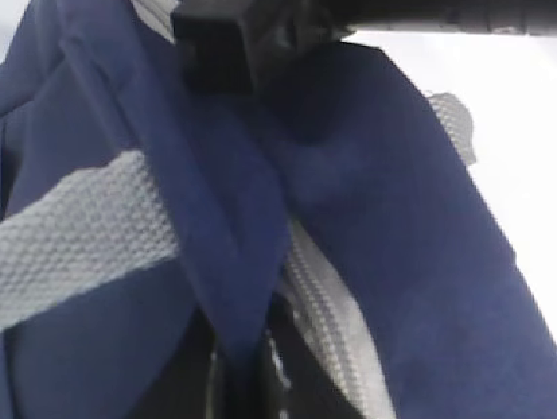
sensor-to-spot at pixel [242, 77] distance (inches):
5.0
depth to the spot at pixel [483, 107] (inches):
18.6
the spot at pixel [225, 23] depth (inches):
4.7
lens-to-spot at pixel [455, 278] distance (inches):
5.3
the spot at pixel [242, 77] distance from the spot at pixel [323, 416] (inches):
2.7
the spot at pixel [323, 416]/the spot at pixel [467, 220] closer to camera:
spot at pixel [323, 416]
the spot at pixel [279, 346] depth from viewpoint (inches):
3.9
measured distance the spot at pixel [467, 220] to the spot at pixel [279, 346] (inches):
2.3
